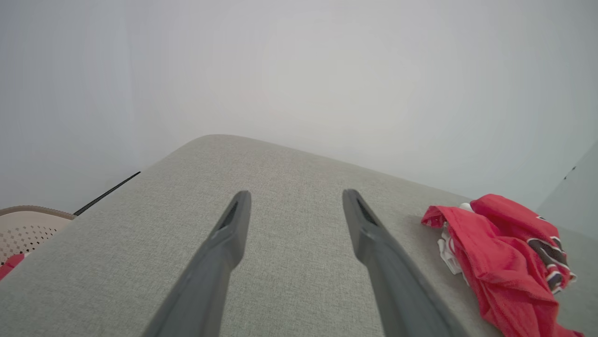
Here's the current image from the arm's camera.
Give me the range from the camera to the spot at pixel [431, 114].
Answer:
64.3 cm
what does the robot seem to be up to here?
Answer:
it looks like it's picking up clothes or cloth, maybe to put them in a basket.
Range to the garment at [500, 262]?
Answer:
25.0 cm
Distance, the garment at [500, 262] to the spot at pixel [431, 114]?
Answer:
50.3 cm
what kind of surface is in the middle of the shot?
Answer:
a plain grey, fabric-like surface
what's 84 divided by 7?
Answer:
it's 12
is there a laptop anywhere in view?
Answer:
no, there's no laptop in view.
